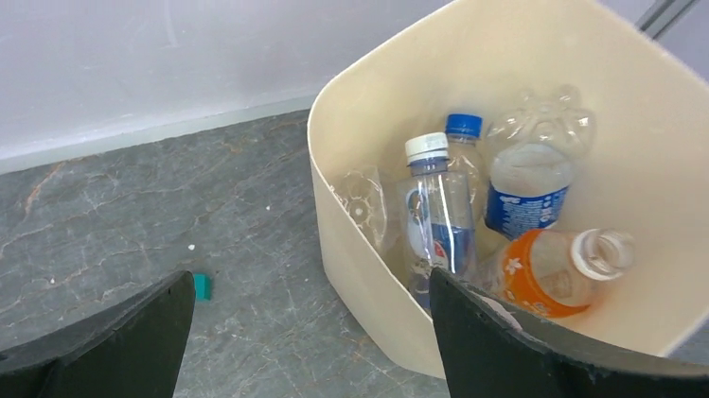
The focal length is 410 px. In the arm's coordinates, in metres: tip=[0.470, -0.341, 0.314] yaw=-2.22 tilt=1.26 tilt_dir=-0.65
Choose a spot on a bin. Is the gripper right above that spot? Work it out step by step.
Bin: at (490, 47)
Going straight down, the gripper lands at: (313, 350)
Error right in the picture: about 0.133 m
Error up in the picture: about 0.198 m
Picture right, in the arm's axes = (cos(yaw), sin(yaw)) = (cos(-2.22), sin(-2.22)) = (-0.605, -0.797)
Picture up, in the arm's axes = (-sin(yaw), cos(yaw)) = (0.797, -0.605)
Move = error right * picture right + error up * picture up = 0.133 * (-0.605, -0.797) + 0.198 * (0.797, -0.605) = (0.077, -0.226) m
Goal = tip + move = (0.470, -0.341) + (0.077, -0.226) = (0.547, -0.567) m
Distance to move = sqrt(0.077^2 + (-0.226)^2) = 0.239 m
Lined up (within 0.02 m)? 0.239 >= 0.02, so no
